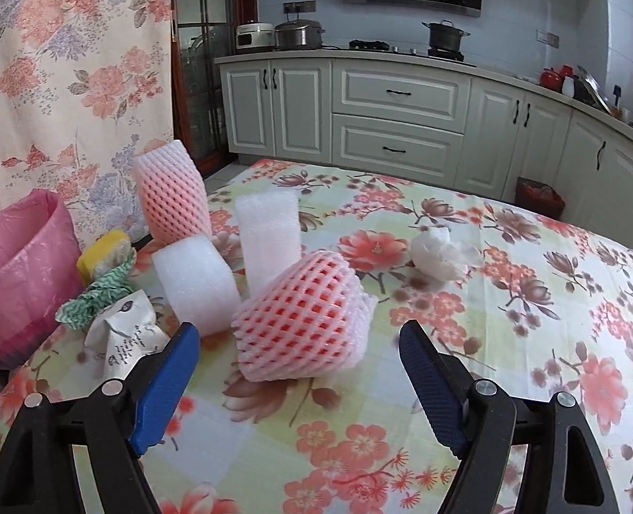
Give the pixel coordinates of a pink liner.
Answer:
(18, 273)

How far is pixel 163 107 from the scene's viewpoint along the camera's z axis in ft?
1.906

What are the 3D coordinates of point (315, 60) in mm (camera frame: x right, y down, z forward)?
(7, -1066, 1402)

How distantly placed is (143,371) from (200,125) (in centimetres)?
225.5

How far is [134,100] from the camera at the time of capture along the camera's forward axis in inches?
19.85

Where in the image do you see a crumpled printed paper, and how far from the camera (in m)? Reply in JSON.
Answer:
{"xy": [126, 337], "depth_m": 0.180}

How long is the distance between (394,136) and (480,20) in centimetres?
106.2

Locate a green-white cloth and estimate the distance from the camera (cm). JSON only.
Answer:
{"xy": [102, 293], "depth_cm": 22.9}

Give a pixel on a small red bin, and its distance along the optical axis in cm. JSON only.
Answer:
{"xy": [540, 195], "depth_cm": 115.6}

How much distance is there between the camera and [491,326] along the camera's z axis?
0.770 ft

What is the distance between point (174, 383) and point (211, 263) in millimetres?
135

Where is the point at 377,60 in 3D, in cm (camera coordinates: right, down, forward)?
(32.3, -99.5, 129.0)

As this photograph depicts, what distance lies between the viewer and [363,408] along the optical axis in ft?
0.617

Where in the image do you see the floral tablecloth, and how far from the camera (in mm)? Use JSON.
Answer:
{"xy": [545, 317], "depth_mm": 236}

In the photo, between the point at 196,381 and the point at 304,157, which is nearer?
the point at 196,381

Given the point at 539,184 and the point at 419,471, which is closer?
the point at 419,471

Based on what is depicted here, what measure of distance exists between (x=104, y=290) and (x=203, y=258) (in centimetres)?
11.6

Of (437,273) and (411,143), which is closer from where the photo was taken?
(437,273)

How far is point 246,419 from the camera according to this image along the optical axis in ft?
0.593

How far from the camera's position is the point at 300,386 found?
202 millimetres

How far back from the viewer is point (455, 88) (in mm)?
1226

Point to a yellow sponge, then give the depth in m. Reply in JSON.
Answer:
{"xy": [104, 254], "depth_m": 0.247}

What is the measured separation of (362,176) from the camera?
0.465 meters
